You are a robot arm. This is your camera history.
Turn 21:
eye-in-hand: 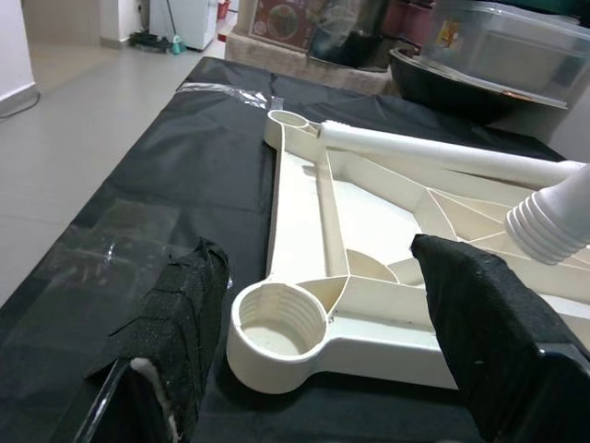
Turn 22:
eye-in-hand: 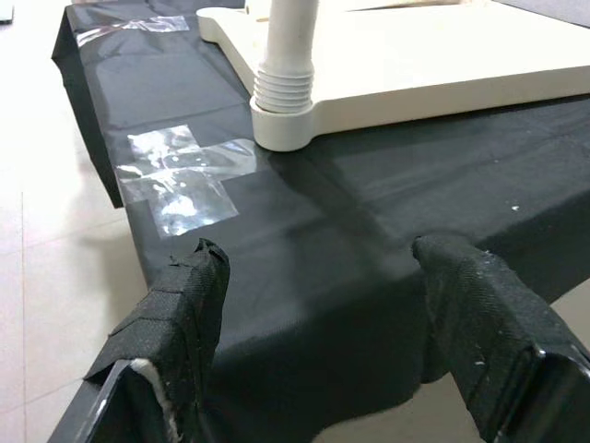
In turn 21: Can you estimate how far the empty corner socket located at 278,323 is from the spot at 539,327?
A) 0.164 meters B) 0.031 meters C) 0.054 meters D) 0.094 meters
A
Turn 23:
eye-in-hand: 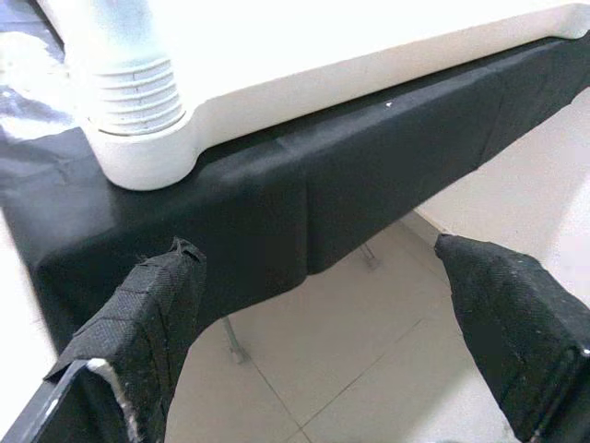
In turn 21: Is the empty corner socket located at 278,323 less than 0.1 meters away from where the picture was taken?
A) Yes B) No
B
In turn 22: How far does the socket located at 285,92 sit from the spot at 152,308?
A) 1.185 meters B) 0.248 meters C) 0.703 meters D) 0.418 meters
B
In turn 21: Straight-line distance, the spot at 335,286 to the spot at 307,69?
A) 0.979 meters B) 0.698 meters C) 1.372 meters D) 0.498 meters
A
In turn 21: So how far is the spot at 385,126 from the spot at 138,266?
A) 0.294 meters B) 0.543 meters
B
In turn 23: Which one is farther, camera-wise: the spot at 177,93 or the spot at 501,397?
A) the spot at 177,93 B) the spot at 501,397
A
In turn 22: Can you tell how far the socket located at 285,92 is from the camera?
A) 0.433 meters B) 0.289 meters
B
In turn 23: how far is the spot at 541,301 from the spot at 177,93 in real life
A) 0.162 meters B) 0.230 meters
A
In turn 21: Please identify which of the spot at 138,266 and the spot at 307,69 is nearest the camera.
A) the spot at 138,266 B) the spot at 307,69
A
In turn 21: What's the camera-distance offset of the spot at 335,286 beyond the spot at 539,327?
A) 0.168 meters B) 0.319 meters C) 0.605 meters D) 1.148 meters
A
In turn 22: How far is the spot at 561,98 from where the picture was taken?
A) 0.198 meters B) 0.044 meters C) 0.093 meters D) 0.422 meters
D
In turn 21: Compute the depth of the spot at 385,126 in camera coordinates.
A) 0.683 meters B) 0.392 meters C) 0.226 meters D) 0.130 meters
A
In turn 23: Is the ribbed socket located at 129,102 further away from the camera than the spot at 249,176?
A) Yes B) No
B
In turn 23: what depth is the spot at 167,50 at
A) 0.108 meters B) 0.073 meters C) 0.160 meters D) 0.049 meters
C
